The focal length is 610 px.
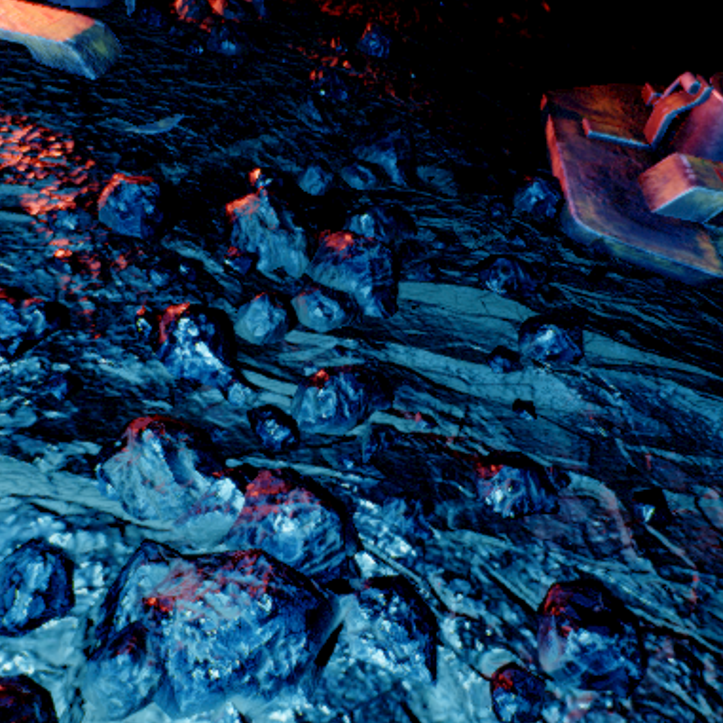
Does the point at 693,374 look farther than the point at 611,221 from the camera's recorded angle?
No

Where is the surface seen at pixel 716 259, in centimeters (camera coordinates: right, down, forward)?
(143, -41, 241)

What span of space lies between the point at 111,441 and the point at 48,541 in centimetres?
26

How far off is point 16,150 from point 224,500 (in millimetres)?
1536

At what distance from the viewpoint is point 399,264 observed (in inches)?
89.0

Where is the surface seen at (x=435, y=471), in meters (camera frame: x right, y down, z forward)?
(0.20, 0.30, 1.63)

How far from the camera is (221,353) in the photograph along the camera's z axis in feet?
5.60

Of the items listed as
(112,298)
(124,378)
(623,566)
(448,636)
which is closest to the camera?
(448,636)

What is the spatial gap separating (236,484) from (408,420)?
1.79 feet

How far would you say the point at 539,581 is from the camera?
1.46 metres

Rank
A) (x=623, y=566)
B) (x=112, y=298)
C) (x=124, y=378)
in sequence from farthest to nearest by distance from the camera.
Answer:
(x=112, y=298) → (x=124, y=378) → (x=623, y=566)

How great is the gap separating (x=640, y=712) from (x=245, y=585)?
88cm

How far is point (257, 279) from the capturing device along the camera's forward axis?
6.82ft

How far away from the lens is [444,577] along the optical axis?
4.66 feet

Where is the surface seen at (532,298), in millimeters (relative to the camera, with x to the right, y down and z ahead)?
(628, -228, 2207)

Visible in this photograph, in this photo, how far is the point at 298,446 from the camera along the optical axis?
1618 millimetres

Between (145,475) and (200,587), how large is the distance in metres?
0.31

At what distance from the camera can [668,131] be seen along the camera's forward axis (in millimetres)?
3414

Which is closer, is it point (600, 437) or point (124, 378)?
point (124, 378)

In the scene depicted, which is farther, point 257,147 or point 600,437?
point 257,147

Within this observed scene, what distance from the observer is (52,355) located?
165 cm

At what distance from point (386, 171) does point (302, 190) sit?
422mm

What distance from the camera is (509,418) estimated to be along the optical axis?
185 cm
